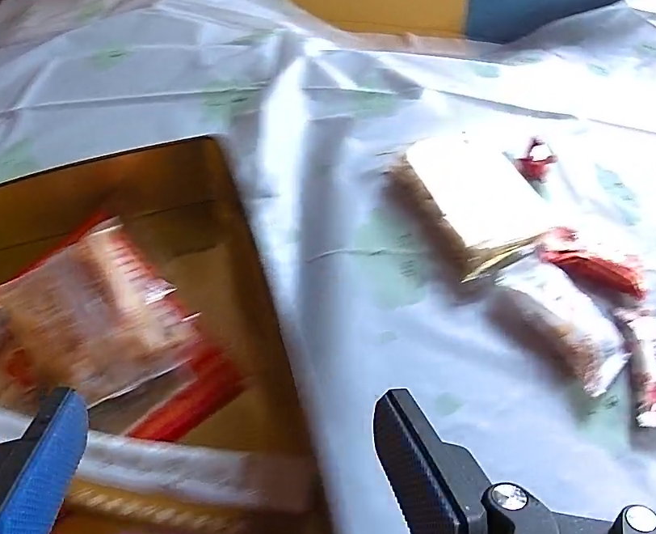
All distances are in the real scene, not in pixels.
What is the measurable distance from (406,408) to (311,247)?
191 millimetres

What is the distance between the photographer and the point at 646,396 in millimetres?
233

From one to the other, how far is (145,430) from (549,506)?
0.195 m

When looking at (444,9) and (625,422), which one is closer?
(625,422)

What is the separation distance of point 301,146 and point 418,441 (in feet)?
0.917

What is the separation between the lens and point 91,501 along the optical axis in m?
0.172

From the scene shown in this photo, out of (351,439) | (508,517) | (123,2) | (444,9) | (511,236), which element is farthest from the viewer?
(444,9)

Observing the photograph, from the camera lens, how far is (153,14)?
468 millimetres

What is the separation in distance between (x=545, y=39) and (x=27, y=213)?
92.8cm

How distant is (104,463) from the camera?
18.2 centimetres

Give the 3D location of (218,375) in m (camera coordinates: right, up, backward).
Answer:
(-0.049, -0.050, -0.218)

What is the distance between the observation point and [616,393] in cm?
24.2

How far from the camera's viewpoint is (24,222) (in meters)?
0.269

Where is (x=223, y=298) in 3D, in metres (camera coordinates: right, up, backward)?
(-0.056, -0.017, -0.264)

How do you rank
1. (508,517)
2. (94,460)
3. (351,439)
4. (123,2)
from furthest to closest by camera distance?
(123,2), (351,439), (94,460), (508,517)

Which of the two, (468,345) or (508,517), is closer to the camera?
(508,517)

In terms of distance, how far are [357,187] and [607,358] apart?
18.8 centimetres

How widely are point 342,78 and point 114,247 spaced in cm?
25.9

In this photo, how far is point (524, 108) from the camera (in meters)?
0.401

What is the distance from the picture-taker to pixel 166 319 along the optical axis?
0.732 ft

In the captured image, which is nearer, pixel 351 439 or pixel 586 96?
pixel 351 439

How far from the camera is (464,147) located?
324mm

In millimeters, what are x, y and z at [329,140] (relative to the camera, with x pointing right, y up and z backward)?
(2, 90, -349)
